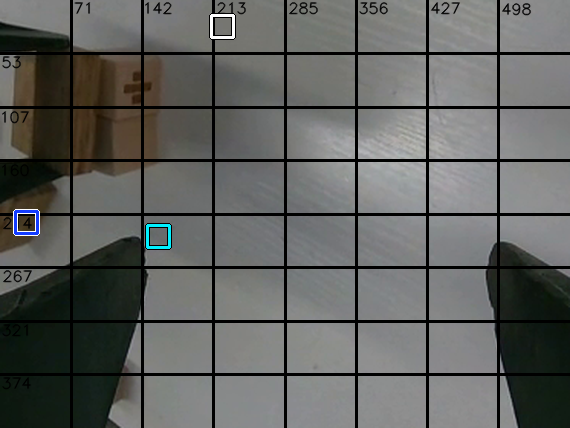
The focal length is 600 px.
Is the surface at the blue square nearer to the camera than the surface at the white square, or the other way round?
surface at the white square

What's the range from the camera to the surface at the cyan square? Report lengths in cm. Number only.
35.3

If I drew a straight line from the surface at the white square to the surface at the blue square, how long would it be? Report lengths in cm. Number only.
20.1

